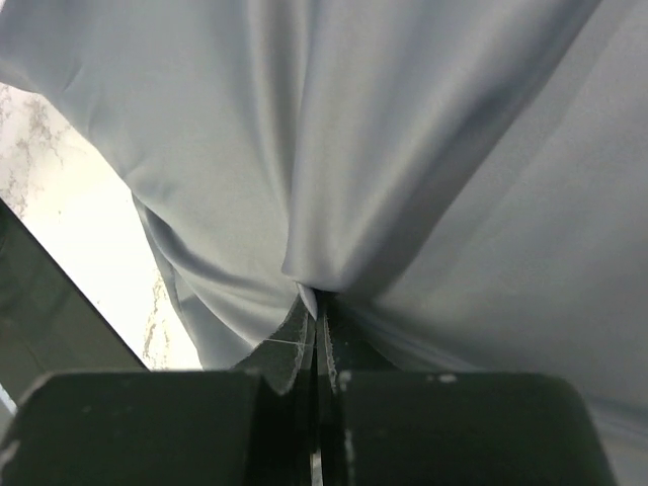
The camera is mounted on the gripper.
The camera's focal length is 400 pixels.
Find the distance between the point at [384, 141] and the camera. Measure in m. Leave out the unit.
0.141

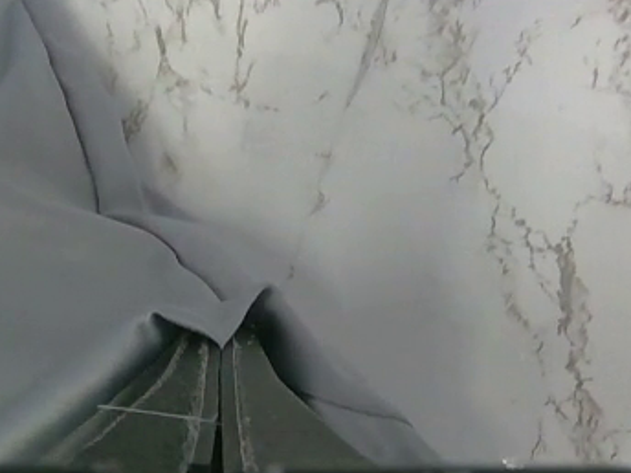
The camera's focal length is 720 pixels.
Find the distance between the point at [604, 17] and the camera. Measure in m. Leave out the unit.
0.223

